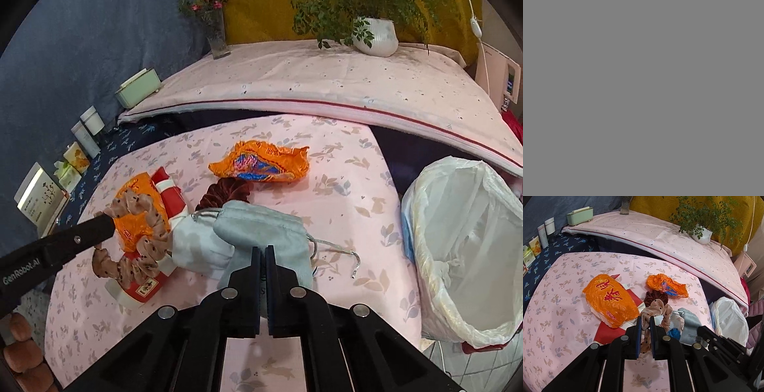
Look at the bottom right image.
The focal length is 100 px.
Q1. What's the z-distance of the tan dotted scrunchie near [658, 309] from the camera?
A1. approx. 0.133m

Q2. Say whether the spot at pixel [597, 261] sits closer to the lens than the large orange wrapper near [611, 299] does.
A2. no

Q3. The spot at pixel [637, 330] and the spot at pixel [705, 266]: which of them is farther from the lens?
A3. the spot at pixel [705, 266]

